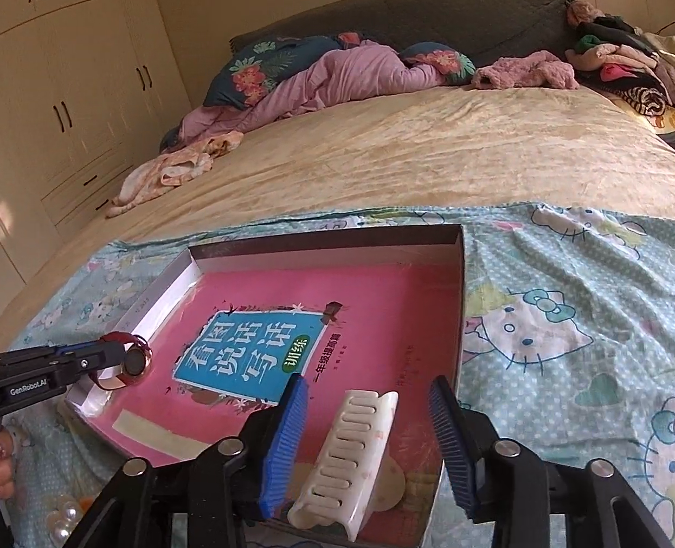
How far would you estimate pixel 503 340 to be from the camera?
7.46 inches

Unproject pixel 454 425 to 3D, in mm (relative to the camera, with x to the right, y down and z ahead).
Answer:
(33, 43, 83)

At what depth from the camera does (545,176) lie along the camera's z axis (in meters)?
0.372

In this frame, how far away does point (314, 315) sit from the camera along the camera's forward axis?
0.257 meters

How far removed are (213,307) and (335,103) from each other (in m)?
1.228

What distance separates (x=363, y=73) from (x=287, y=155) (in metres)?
0.732

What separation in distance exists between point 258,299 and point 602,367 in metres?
0.278

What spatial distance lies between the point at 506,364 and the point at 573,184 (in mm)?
310

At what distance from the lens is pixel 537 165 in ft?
1.326

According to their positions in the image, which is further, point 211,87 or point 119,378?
point 211,87

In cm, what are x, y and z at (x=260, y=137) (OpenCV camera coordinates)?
(-28.3, -49.5, 111.2)

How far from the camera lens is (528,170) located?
1.297ft

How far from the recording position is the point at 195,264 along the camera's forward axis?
0.370 metres

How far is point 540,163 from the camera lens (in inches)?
16.11

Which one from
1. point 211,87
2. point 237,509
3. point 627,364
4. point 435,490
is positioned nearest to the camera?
point 237,509

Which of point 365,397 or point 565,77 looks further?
point 565,77

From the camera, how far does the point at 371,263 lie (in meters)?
0.289

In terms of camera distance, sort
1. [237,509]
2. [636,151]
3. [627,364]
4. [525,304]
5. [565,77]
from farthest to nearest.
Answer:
[565,77] → [636,151] → [525,304] → [627,364] → [237,509]

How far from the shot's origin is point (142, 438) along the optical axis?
19.9 centimetres

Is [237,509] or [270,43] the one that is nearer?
[237,509]

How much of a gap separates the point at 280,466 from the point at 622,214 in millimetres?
384

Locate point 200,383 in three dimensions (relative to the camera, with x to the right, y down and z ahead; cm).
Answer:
(-10.7, 8.1, 23.0)

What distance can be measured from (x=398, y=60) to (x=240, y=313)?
133.1cm
